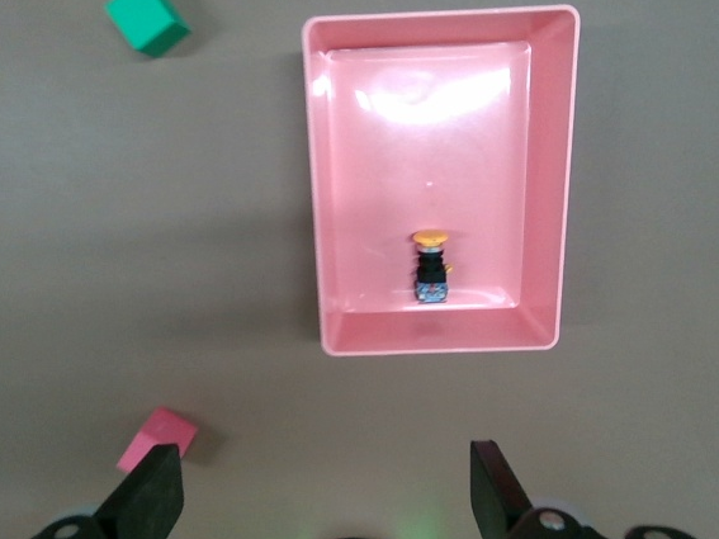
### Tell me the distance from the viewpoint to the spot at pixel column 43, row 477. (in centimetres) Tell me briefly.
Close to 67.6 centimeters.

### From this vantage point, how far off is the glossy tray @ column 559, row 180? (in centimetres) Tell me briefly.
The camera is 47.4 centimeters from the glossy tray @ column 559, row 180.

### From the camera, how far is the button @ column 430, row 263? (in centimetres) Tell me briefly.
Estimated at 55.4 centimeters.

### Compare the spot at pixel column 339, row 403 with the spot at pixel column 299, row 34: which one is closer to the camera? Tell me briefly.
Pretty sure it's the spot at pixel column 299, row 34.

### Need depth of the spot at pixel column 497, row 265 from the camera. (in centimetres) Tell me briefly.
About 58.2 centimeters from the camera.

